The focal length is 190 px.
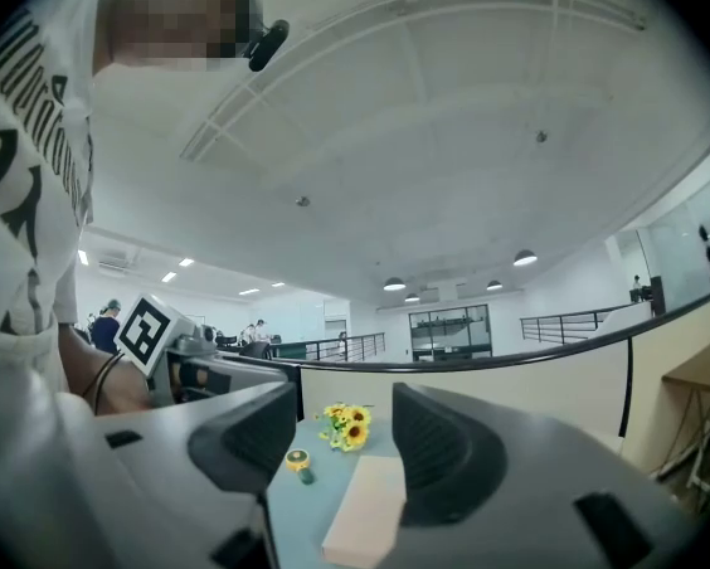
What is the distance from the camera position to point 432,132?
2102 mm

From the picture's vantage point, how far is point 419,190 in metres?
3.219

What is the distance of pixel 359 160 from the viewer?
2.564 meters

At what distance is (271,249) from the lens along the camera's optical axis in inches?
122.39

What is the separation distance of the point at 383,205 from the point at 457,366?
11.182 ft

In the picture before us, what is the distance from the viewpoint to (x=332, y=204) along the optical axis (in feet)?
11.218

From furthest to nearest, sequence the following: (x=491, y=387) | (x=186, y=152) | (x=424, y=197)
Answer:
(x=424, y=197)
(x=186, y=152)
(x=491, y=387)

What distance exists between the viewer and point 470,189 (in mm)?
3102

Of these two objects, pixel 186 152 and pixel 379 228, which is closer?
pixel 186 152

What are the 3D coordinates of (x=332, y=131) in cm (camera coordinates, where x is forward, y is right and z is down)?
(206.2, -26.1, -199.3)

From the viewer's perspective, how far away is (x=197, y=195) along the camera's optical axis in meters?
1.887

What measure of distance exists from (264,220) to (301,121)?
1.661m

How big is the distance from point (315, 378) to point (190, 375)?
0.987 metres

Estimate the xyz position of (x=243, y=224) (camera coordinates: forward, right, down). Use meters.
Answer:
(2.580, -1.714, -0.937)

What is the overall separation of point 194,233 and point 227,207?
0.632 m

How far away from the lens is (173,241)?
5.593ft

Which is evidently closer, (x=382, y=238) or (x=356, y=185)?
(x=356, y=185)

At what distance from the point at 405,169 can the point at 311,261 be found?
100.78 inches

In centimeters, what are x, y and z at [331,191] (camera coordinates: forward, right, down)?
(311.2, -39.5, -162.8)

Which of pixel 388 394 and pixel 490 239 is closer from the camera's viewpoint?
pixel 388 394

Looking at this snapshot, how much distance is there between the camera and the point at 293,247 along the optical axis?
3538 mm

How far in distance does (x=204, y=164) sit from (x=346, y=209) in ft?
8.355

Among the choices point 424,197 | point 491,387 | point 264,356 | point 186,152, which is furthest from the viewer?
point 424,197
